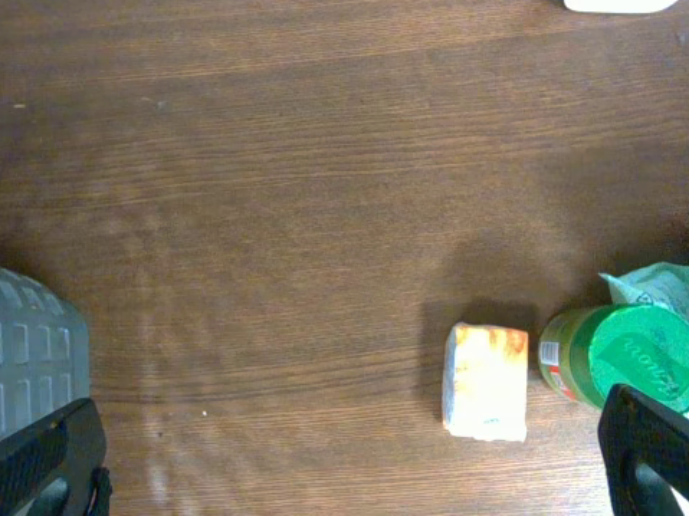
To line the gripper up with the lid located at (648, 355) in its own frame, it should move 6.9 inches right and 3.7 inches down.
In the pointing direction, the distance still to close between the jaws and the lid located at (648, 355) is 5.6 inches.
